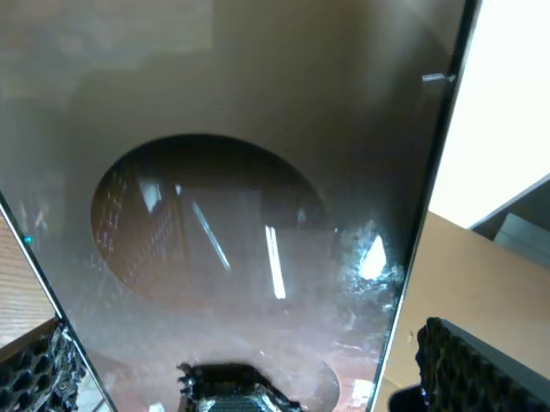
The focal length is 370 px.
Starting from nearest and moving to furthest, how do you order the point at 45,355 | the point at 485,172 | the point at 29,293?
the point at 45,355 → the point at 29,293 → the point at 485,172

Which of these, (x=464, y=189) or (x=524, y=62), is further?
(x=464, y=189)

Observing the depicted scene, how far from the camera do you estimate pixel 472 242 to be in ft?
3.031

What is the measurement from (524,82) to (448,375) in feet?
1.613

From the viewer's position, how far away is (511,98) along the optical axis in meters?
0.487

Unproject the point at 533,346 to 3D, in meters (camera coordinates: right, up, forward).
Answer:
(0.568, -0.309, 0.830)

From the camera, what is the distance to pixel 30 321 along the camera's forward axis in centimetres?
28.9

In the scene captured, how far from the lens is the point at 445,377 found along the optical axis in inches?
3.34

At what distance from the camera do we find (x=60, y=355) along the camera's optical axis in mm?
79

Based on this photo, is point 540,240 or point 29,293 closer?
point 29,293

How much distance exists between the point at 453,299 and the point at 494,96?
548 mm

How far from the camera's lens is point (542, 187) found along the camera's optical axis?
676 millimetres

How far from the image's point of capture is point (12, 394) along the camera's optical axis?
64 mm

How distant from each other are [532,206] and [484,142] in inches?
9.82

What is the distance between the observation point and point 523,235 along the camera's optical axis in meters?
0.864

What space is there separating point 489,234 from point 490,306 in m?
0.170

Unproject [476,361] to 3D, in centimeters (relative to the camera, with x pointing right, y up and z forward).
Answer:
(3.9, -3.0, 7.3)
